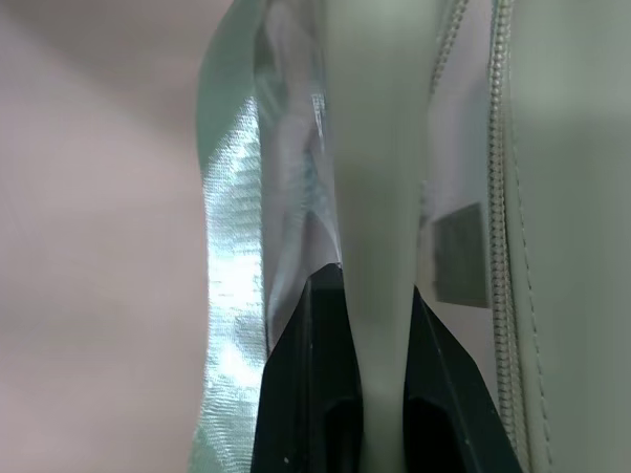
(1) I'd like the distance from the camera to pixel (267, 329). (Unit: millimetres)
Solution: 91 millimetres or so.
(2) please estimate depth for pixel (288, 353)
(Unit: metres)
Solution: The camera is 0.064 metres from pixel (288, 353).
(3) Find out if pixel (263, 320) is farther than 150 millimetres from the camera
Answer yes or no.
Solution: No
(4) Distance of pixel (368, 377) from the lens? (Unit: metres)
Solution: Close to 0.061 metres.
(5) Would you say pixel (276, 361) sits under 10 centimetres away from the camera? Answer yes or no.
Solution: Yes
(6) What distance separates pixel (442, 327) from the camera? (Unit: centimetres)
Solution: Somewhere near 6.7 centimetres.
